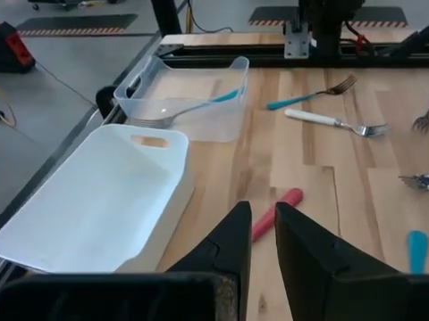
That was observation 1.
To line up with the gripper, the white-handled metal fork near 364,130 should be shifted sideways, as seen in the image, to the left.
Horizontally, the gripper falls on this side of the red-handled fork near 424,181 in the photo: left
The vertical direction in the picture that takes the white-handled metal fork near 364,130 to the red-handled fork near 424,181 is down.
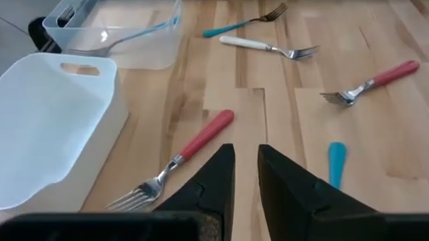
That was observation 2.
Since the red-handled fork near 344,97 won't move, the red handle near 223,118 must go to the right in the image to meet it.
